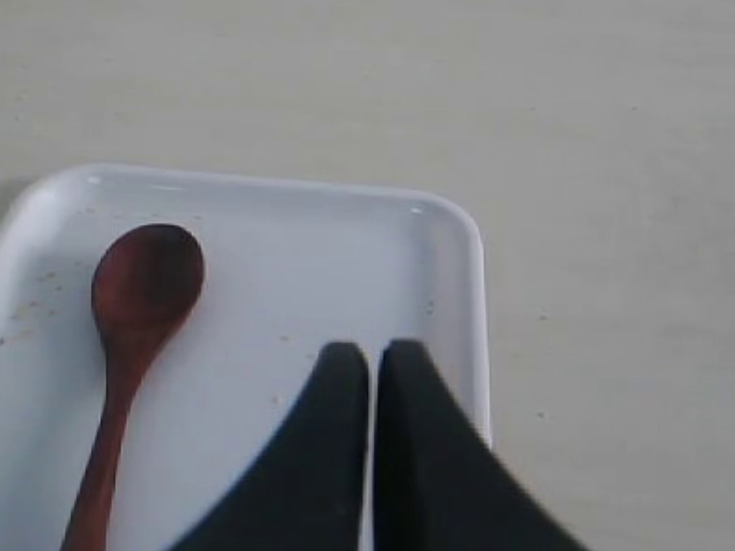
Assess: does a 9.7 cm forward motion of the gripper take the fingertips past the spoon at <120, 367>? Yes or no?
No
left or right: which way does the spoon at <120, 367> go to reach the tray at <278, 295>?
Right
